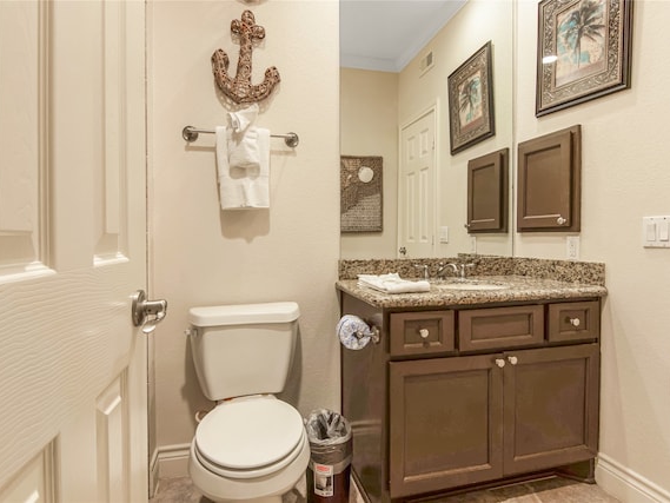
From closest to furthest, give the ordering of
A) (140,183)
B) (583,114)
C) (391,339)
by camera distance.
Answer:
(140,183) → (391,339) → (583,114)

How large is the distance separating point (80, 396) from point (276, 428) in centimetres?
89

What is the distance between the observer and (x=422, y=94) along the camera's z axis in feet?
6.71

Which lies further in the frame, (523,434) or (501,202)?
(501,202)

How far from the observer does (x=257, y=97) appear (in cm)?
175

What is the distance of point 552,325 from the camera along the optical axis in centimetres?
150

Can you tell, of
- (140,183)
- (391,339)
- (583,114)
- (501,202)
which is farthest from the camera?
(501,202)

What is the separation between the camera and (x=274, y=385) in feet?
5.33

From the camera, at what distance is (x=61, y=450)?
18.0 inches

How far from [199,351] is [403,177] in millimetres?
1313

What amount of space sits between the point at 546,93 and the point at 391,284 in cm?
132

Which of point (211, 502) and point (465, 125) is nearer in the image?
point (211, 502)

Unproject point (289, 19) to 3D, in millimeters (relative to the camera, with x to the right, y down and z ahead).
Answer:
(-219, -1117, 1791)

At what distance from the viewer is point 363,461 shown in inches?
61.2

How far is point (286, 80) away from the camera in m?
1.80

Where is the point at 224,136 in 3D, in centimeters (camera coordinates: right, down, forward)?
(-50, -52, 168)

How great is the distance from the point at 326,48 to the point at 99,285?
5.51ft

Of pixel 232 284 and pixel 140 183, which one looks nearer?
pixel 140 183

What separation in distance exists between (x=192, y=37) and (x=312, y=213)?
3.17 ft

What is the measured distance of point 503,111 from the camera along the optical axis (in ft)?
6.89

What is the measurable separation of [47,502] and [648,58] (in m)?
2.08

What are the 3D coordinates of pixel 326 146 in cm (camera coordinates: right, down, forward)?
(-4, -52, 185)

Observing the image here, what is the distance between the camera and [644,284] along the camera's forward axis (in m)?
1.40
